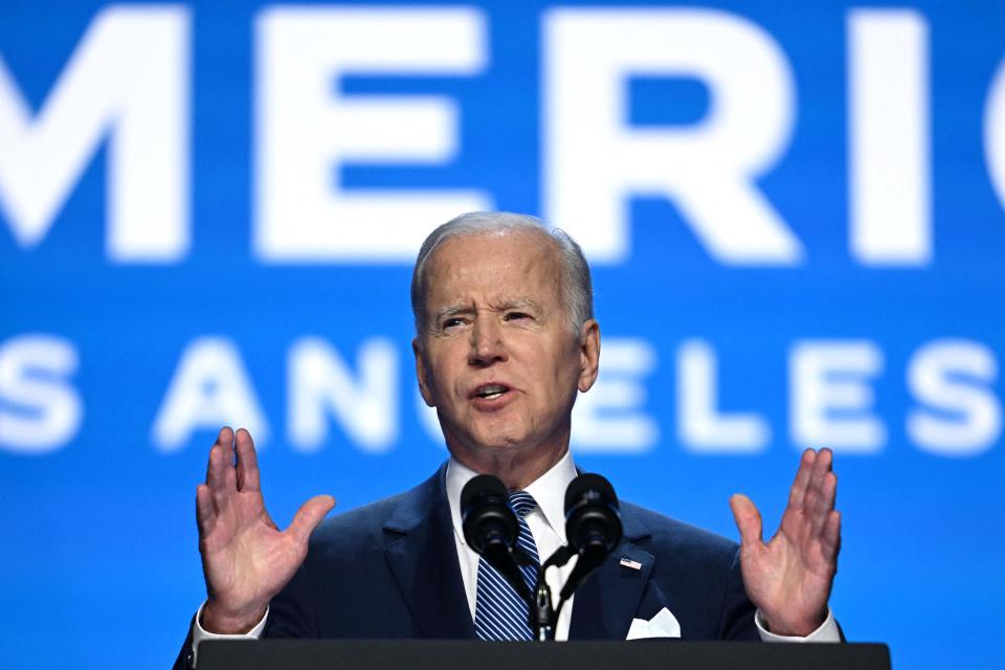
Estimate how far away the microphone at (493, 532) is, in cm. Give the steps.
Opposite edges: (479, 474), (528, 606)
Real size across the line of sight ~ 12.1 cm
Size in the image = sqrt((528 - 479)**2 + (606 - 474)**2) = 141 px
Focal length ~ 6870 px
Distance = focal length * real size / size in the image = 6870 * 12.1 / 141 = 589.6 cm
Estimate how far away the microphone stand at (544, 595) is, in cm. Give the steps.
Opposite edges: (565, 545), (538, 641)
Real size across the line of sight ~ 8.5 cm
Size in the image = sqrt((565 - 538)**2 + (641 - 545)**2) = 100 px
Distance = focal length * real size / size in the image = 6870 * 8.5 / 100 = 584.0 cm
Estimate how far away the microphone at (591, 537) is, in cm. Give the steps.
Opposite edges: (579, 474), (574, 592)
Real size across the line of sight ~ 10.1 cm
Size in the image = sqrt((579 - 574)**2 + (592 - 474)**2) = 118 px
Distance = focal length * real size / size in the image = 6870 * 10.1 / 118 = 588.0 cm
